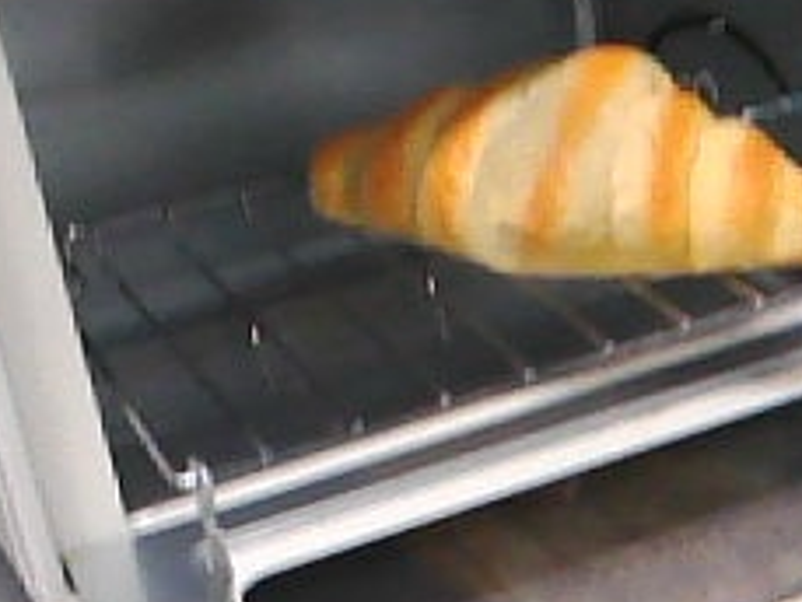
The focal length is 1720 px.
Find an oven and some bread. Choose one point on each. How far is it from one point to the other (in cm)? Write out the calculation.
Oven: pixel (471, 568), depth ~ 49.2 cm
Bread: pixel (562, 166), depth ~ 45.2 cm
Offset in the image plane ~ 10.9 cm
Depth offset = 49.2 - 45.2 = 4.0 cm
Straight-line distance = sqrt(offset in the image plane**2 + depth offset**2) = sqrt(10.9**2 + 4.0**2) = 11.6 cm
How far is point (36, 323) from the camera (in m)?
0.41
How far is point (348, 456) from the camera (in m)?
0.47
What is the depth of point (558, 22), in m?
0.68
